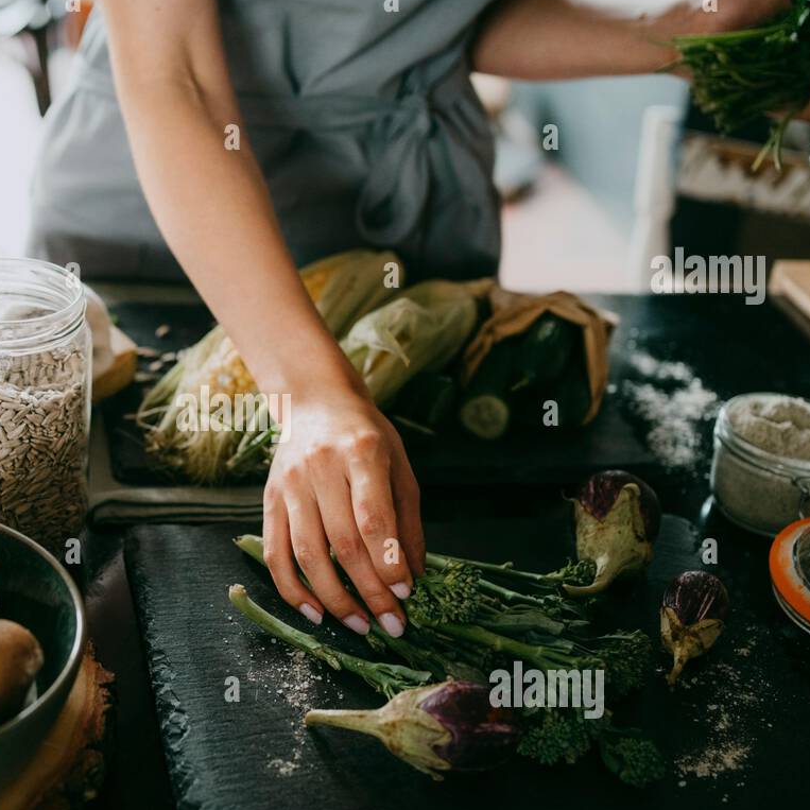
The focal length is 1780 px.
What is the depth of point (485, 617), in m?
1.01
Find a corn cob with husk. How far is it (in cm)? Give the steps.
Location: (395, 349)
Opposite edges: (229, 465), (489, 280)
Apparent size = √((489 - 229)² + (465 - 280)²) = 319 px
True size ≈ 22.4 cm
Distance = focal length × true size / apparent size = 1780 × 22.4 / 319 = 125.0 cm
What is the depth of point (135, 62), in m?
1.19
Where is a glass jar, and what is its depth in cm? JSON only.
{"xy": [6, 394], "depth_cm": 101.5}
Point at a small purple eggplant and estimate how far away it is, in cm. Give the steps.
Location: (435, 727)
Opposite edges: (306, 717), (518, 736)
Apparent size = √((518 - 306)² + (736 - 717)²) = 213 px
True size ≈ 10.9 cm
Distance = focal length × true size / apparent size = 1780 × 10.9 / 213 = 91.1 cm
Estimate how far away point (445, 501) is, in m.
1.20
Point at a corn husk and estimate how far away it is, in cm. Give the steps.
Location: (234, 379)
Opposite edges: (159, 460), (389, 252)
Apparent size = √((389 - 159)² + (460 - 252)²) = 310 px
True size ≈ 21.1 cm
Distance = focal length × true size / apparent size = 1780 × 21.1 / 310 = 121.2 cm
